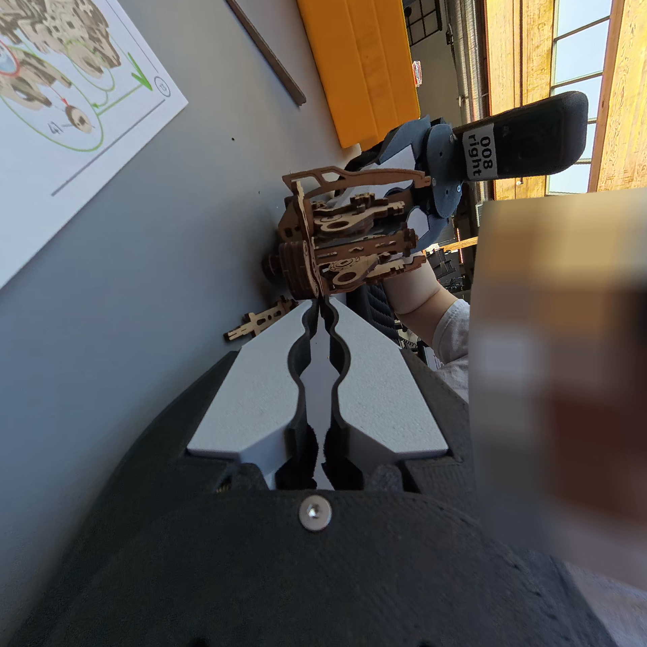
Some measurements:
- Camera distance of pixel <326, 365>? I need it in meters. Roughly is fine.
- 0.20 m.
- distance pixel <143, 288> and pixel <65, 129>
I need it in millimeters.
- 45 mm.
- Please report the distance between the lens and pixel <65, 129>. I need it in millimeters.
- 73 mm.
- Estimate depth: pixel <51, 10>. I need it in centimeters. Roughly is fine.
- 8 cm.
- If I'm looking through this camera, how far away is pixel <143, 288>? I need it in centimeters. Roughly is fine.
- 9 cm.
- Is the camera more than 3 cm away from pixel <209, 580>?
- Yes.
